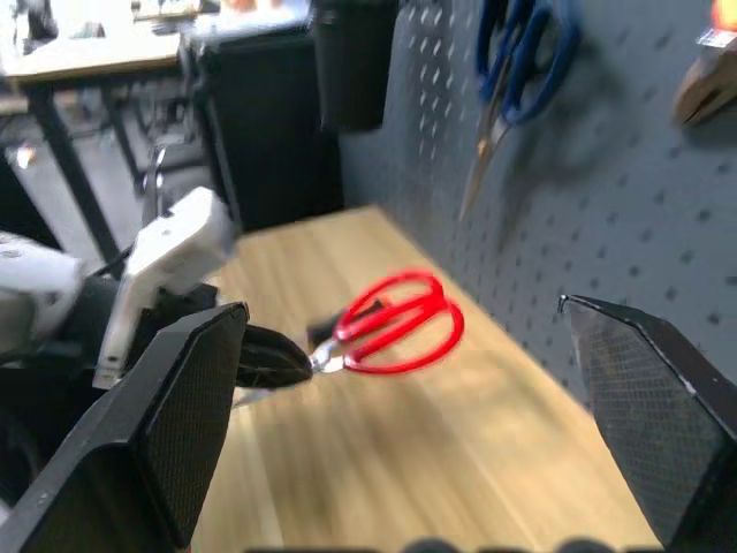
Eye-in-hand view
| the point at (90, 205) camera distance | 106.0 centimeters |
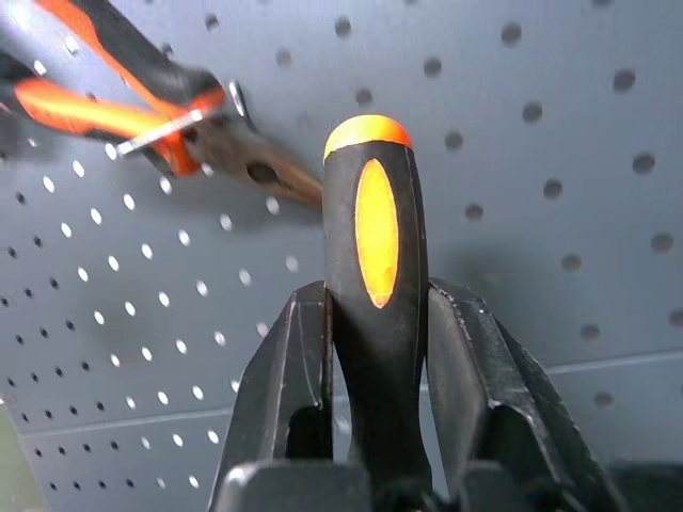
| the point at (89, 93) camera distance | 18.8 centimeters |
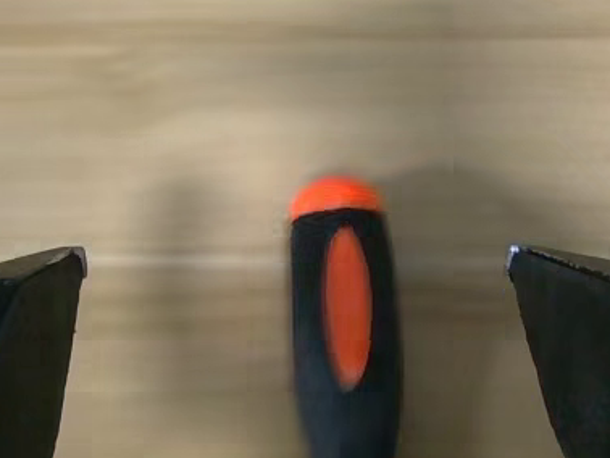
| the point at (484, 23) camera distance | 18.5 centimeters |
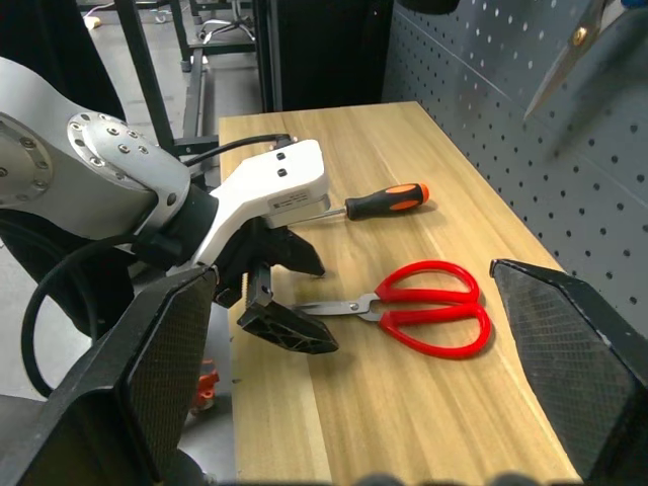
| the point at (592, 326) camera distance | 6.8 centimeters |
